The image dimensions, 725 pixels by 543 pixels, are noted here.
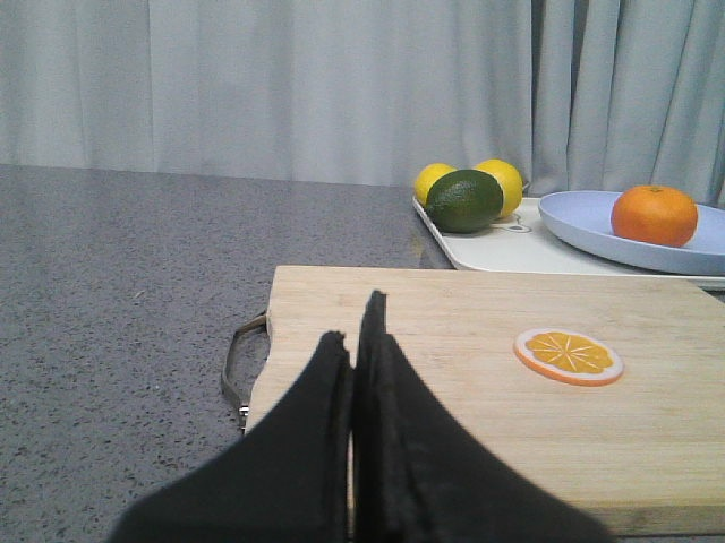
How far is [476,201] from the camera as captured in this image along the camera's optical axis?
1.820 feet

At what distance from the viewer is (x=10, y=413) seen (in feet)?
0.858

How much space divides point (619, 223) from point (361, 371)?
507mm

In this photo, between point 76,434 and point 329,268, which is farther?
point 329,268

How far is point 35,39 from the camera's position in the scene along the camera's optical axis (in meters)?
0.687

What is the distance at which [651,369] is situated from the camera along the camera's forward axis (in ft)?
1.025

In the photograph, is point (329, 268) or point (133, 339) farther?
point (329, 268)

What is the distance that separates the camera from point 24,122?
72.0 centimetres

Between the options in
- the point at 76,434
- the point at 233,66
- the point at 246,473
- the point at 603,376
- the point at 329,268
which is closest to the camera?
the point at 246,473

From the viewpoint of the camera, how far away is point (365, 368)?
112 millimetres

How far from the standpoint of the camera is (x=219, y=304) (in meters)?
0.387

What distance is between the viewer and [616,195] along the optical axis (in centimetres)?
67.1

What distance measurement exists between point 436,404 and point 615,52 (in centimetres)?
81.3

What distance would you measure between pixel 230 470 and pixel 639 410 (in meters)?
0.261

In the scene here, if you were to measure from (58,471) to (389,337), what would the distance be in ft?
0.619

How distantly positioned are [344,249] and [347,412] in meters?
0.419

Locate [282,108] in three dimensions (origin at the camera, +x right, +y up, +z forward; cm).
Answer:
(-10.8, 18.5, 74.1)

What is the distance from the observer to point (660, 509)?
21.5cm

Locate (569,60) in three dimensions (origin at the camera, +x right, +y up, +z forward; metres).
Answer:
(0.277, 0.251, 0.754)

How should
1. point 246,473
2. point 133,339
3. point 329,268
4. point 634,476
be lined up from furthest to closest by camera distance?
point 329,268 → point 133,339 → point 634,476 → point 246,473

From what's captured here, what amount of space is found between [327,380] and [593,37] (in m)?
0.783

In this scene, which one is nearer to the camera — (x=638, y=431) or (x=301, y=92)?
(x=638, y=431)

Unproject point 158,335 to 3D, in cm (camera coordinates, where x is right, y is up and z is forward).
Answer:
(-12.5, -5.4, 34.0)
